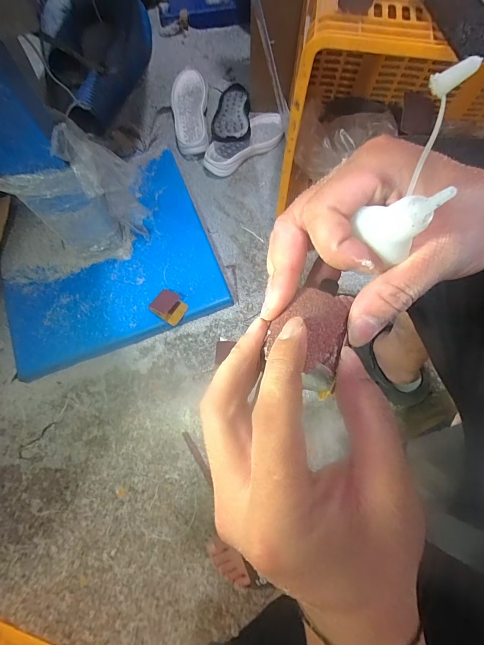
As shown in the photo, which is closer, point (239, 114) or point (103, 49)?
point (239, 114)

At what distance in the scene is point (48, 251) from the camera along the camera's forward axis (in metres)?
0.81

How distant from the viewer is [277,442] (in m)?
0.12

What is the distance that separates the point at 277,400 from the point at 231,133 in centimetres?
91.7

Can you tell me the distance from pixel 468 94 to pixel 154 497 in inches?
48.52

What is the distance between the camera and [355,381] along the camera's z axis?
14.9 centimetres

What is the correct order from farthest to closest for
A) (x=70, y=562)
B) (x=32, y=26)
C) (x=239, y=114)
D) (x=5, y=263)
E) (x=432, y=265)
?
(x=239, y=114), (x=5, y=263), (x=70, y=562), (x=32, y=26), (x=432, y=265)

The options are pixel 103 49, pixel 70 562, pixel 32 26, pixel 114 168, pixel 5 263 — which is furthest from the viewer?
pixel 103 49

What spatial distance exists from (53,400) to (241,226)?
0.61 m

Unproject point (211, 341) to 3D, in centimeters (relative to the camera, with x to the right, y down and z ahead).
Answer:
(-7.3, 4.5, 79.8)

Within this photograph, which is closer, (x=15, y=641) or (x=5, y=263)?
(x=15, y=641)

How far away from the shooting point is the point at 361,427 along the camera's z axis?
5.47 inches

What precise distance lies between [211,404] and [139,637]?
75.1 centimetres

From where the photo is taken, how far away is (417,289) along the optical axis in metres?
0.15

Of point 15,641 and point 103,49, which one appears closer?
point 15,641

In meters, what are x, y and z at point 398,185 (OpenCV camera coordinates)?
(0.071, -0.062, 0.146)

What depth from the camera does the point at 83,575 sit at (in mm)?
665

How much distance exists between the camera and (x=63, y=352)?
74.5cm

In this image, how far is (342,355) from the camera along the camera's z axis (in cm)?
15.8

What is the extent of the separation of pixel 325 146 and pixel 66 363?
78.7cm

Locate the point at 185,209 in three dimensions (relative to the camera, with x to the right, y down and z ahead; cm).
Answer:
(-14.8, -30.1, 85.8)

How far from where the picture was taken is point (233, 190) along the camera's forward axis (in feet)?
2.94

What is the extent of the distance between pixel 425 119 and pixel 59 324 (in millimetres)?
1144
